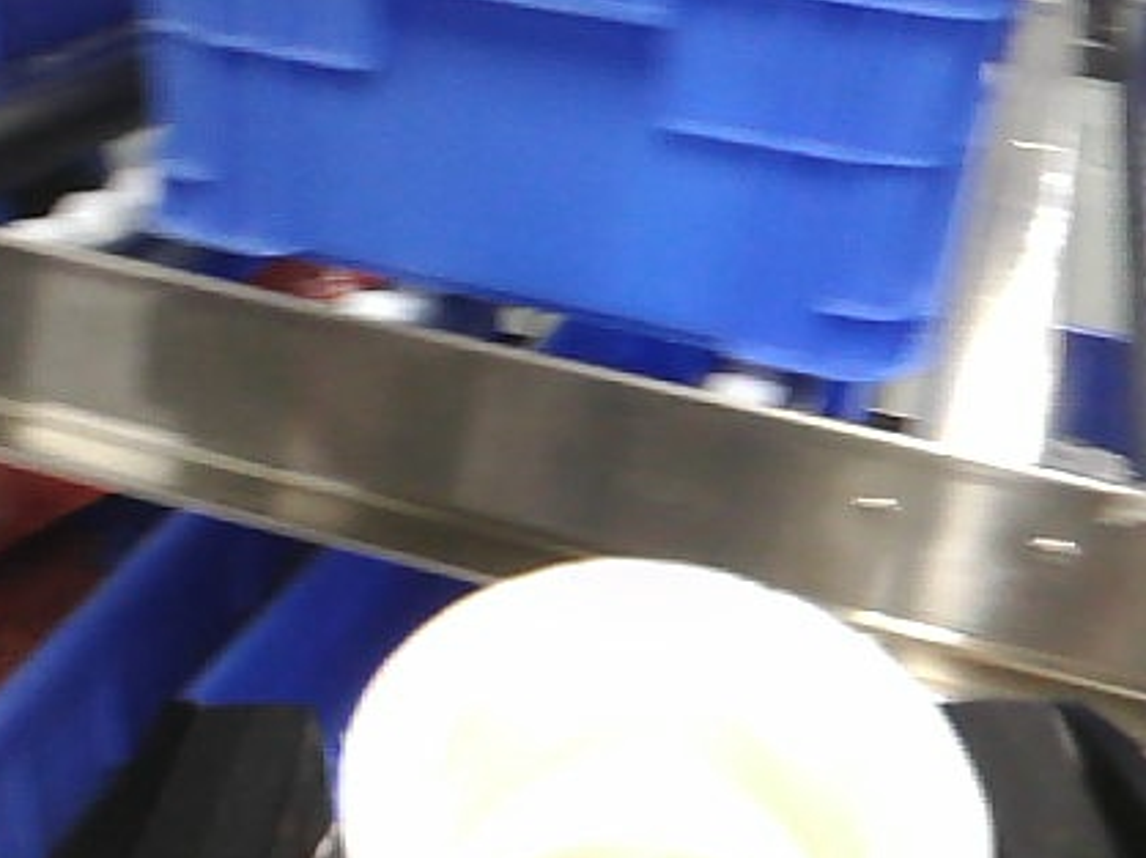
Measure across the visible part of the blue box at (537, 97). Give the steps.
Actual size ≈ 29.7 cm
Edge pixels: (157, 97), (980, 97)
Size in pixels = 980 - 157 = 823 px
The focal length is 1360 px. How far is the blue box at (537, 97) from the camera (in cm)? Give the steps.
Distance = focal length × actual size / size in pixels = 1360 × 29.7 / 823 = 49.1 cm
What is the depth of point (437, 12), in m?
0.458
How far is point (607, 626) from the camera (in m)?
0.109
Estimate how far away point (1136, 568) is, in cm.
43.1
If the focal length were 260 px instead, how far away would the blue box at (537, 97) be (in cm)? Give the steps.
Distance = focal length × actual size / size in pixels = 260 × 29.7 / 823 = 9.4 cm
